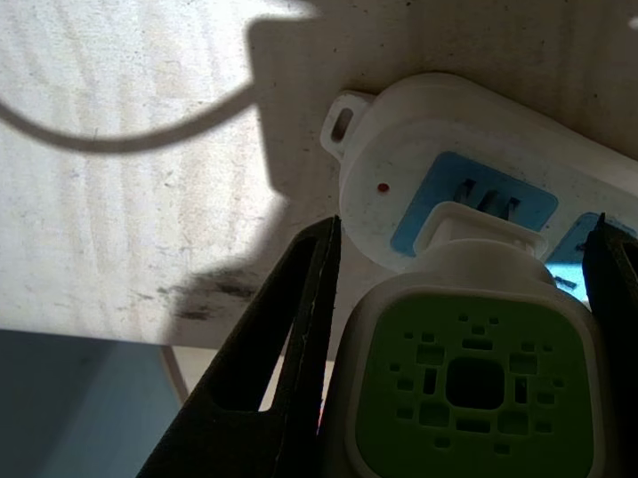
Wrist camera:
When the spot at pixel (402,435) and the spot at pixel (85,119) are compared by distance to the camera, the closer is the spot at pixel (402,435).
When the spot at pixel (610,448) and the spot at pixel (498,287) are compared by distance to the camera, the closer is the spot at pixel (610,448).
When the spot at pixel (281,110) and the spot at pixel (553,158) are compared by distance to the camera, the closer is the spot at pixel (553,158).
